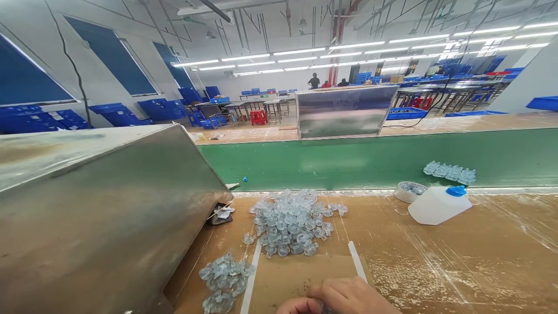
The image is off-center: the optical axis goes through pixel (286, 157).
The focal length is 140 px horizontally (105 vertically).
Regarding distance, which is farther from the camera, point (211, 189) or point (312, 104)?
point (312, 104)

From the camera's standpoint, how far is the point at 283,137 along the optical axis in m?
1.092

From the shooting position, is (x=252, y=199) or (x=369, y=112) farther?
(x=369, y=112)

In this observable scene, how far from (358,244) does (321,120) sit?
871mm

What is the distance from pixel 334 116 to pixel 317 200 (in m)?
0.739

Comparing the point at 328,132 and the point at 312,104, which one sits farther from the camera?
the point at 328,132

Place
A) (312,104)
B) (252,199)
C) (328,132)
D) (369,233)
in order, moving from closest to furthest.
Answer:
(369,233) < (252,199) < (312,104) < (328,132)

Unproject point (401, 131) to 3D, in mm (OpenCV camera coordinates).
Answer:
(924, -282, 1096)

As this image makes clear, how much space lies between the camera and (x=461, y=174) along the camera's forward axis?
1.810ft

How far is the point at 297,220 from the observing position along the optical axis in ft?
1.303

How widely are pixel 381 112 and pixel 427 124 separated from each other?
50.4 centimetres

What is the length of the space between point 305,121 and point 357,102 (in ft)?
1.135

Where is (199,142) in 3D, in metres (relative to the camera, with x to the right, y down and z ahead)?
(-0.791, -0.185, 1.234)

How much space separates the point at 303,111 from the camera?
34.69 inches

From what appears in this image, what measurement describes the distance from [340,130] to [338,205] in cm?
74.6

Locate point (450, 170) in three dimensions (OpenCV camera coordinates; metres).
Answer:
(0.687, 0.069, 0.572)

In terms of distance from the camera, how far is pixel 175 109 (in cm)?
636.9

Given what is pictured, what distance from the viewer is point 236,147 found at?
1.061m

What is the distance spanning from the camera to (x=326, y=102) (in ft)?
2.733

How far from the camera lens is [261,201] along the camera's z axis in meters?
0.487

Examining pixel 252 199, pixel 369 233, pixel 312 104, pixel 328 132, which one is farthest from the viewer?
pixel 328 132

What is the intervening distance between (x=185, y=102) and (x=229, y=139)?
826.8 centimetres

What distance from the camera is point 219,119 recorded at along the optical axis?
158.71 inches
